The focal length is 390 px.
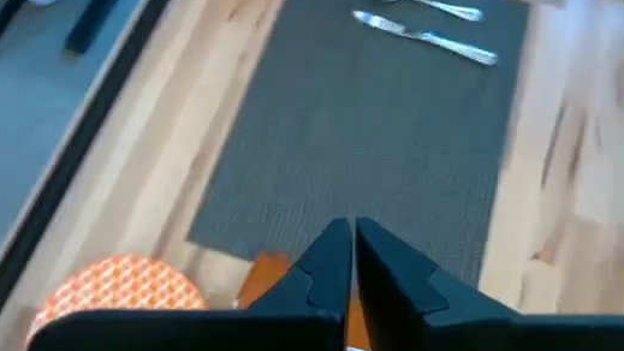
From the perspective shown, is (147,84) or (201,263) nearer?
(201,263)

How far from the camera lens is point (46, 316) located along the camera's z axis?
1.493 ft

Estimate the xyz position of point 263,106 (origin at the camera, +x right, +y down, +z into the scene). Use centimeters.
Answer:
(-6.7, -9.6, 53.9)

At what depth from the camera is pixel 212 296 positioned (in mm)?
467

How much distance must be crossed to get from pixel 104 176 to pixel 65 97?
1.09 metres

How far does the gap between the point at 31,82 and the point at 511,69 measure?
5.086 feet

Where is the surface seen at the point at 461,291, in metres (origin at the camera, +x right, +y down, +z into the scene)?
(0.025, 0.019, 0.065)

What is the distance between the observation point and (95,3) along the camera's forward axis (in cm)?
144.6

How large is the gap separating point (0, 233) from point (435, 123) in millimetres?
1389

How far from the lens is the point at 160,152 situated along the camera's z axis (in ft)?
1.70

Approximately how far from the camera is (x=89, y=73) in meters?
1.40

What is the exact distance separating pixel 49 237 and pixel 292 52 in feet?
1.33

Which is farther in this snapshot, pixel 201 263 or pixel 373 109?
pixel 373 109

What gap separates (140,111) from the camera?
0.53 m

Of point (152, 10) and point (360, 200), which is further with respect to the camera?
point (152, 10)

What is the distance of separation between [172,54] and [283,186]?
10.12 inches

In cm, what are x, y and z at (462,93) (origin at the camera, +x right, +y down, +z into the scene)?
(21.4, -11.7, 55.3)

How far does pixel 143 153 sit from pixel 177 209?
3.65 inches

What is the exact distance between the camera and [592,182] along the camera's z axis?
521 millimetres

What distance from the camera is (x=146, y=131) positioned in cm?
52.5

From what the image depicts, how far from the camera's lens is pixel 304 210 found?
0.50m
